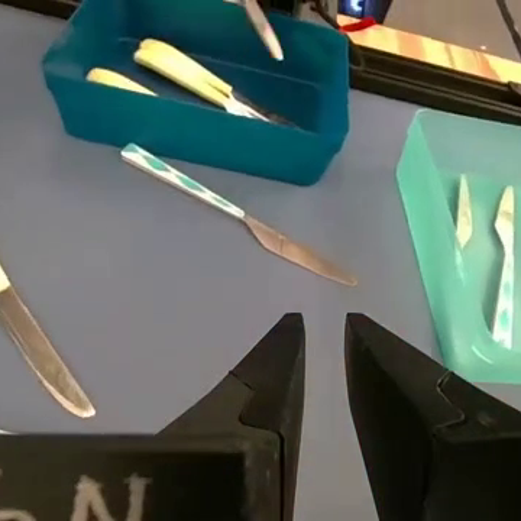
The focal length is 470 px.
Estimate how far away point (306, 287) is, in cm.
37.3
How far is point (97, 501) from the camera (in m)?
0.035
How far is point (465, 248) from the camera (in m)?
0.441
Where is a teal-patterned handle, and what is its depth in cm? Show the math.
Position in the image: (139, 158)
Endpoints: (124, 149), (241, 217)
Apparent span = √((241 - 124)² + (217 - 149)²) = 135 px
Actual span ≈ 12.1 cm
Distance from the camera = focal length · actual span / apparent span = 470 · 12.1 / 135 = 42.1 cm
